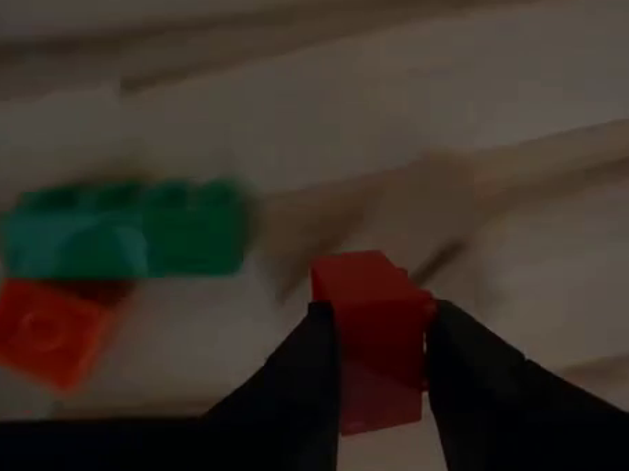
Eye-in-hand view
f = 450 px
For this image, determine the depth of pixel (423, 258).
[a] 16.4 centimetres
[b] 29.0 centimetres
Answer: a
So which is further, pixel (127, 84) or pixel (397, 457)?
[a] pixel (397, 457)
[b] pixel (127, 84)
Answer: a
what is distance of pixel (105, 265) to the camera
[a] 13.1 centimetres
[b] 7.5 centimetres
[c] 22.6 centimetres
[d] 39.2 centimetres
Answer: a
